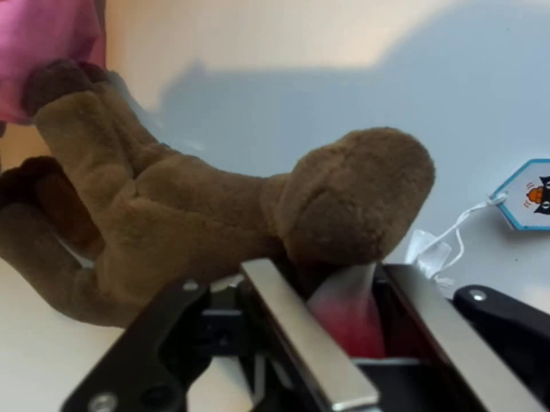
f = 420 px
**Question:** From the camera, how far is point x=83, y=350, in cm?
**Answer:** 27.5 centimeters.

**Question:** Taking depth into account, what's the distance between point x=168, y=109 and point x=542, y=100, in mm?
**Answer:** 177 millimeters.

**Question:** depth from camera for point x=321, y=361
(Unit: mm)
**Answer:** 85 millimeters.

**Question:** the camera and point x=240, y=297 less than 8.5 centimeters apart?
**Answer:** Nope.

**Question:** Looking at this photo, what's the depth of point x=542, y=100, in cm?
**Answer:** 19.2 centimeters.

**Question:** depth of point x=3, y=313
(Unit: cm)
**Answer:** 28.2 centimeters.

